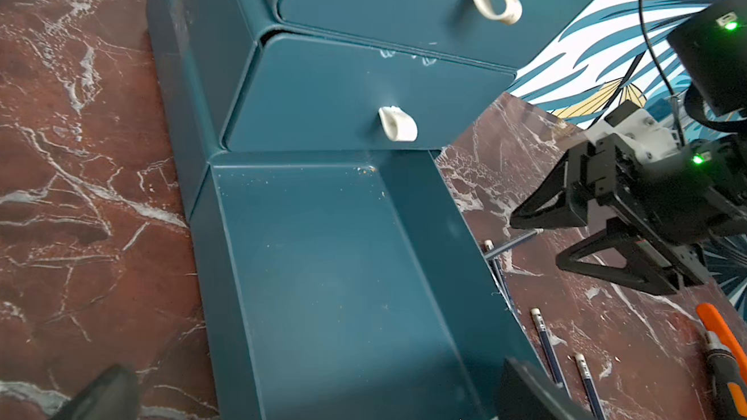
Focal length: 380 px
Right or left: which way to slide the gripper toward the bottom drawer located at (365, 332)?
Right
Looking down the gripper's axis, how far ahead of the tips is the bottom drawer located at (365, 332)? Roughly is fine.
Around 0.12 m
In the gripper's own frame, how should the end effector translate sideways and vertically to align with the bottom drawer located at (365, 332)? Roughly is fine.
Right 0.03 m, down 0.13 m
